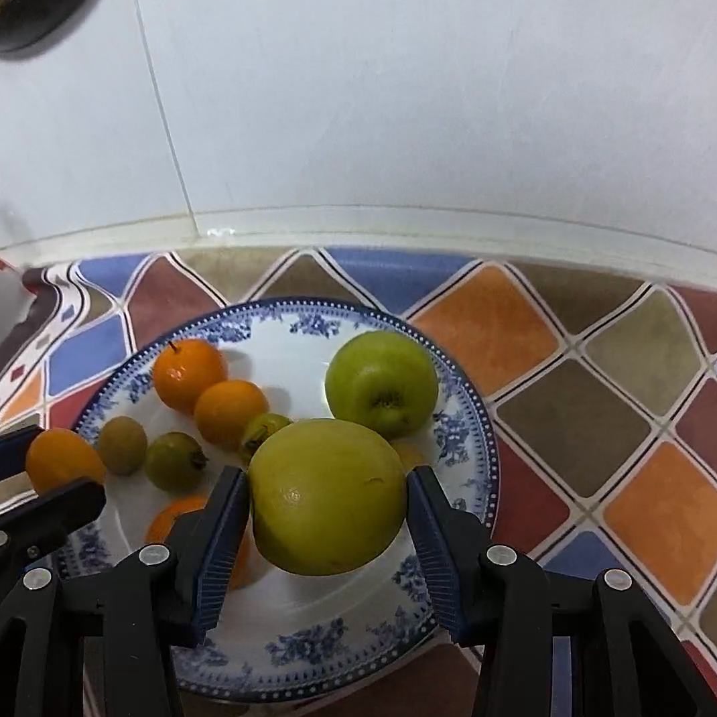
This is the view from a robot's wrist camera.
If this scene were split into depth-ordered layers for compositing, would the layer for the green apple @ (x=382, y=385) sit below the layer for the yellow-green fruit @ (x=326, y=479)?
yes
With only the camera's flash lighting them and equally reflective surfaces, which should I tell someone will look brighter, the yellow-green fruit @ (x=326, y=479) or the green apple?
the yellow-green fruit
When the colourful chequered cloth @ (x=673, y=437) is dragged toward the photo's centre, which side of it leads, left or right?
left
